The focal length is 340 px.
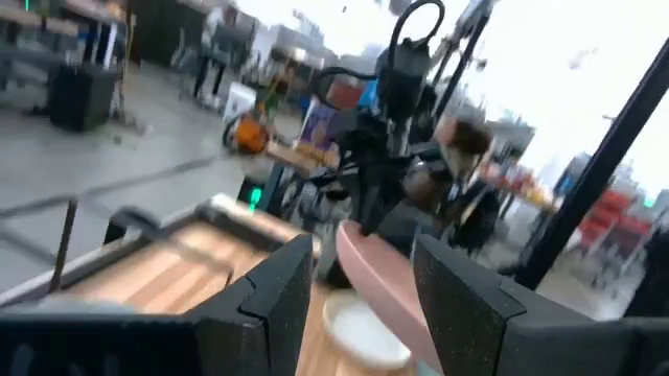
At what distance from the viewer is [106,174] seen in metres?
2.894

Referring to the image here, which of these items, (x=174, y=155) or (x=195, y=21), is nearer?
(x=174, y=155)

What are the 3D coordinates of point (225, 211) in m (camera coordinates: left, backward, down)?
(0.297, -0.904, 0.055)

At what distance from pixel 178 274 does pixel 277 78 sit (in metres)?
5.333

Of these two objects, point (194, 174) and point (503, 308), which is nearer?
point (503, 308)

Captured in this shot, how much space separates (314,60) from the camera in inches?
215.12

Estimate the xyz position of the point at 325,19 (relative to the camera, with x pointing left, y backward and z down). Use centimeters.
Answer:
(17.3, -533.1, -271.7)

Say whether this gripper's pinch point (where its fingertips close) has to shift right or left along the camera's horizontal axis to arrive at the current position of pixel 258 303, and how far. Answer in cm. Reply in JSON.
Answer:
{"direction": "left", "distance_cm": 2.4}

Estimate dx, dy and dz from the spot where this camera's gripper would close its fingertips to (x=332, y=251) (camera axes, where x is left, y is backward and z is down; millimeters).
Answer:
(19, -728, 130)

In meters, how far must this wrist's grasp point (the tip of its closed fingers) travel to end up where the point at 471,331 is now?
0.045

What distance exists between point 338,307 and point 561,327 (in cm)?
70.0

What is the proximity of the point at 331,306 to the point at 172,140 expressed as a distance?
14.004 ft

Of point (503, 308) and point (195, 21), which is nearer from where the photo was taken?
point (503, 308)

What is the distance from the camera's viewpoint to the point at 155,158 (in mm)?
3625

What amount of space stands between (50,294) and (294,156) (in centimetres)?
160.5

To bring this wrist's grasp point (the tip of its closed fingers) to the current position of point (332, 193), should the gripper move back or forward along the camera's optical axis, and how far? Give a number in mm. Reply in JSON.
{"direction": "forward", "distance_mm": 330}

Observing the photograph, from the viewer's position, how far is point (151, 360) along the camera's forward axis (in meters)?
0.035

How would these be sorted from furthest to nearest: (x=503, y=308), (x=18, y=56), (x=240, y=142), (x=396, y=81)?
(x=240, y=142), (x=18, y=56), (x=396, y=81), (x=503, y=308)

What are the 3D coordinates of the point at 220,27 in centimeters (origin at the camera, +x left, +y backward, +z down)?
(188.4, -544.1, -264.4)

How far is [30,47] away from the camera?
3.246 m

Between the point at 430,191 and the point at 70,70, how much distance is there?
13.336ft

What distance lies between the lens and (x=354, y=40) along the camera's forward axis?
211.02 inches

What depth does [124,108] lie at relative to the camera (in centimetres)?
463.3

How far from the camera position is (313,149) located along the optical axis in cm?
220.6

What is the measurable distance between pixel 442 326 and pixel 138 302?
22.83 inches

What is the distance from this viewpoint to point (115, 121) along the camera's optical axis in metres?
4.105

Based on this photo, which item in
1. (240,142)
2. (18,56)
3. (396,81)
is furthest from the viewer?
(240,142)
